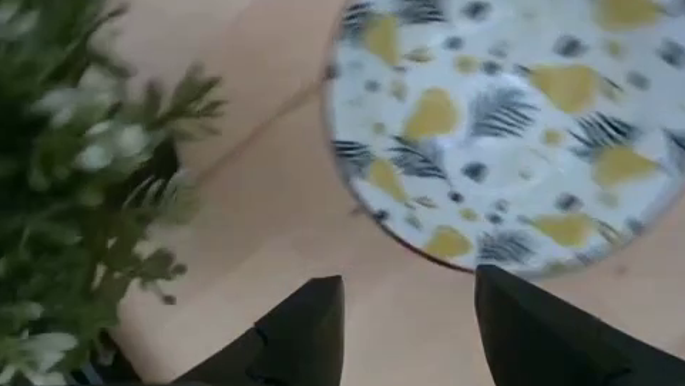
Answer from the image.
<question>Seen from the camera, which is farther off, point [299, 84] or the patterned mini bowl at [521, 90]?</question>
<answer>point [299, 84]</answer>
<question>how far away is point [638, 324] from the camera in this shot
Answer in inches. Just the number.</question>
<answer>7.9</answer>
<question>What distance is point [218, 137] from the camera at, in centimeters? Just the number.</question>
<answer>23.7</answer>
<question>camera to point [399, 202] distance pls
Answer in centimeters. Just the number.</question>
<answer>18.1</answer>
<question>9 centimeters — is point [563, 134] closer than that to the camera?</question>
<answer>No</answer>
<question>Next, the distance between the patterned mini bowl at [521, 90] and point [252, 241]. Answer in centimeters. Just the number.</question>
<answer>14.6</answer>
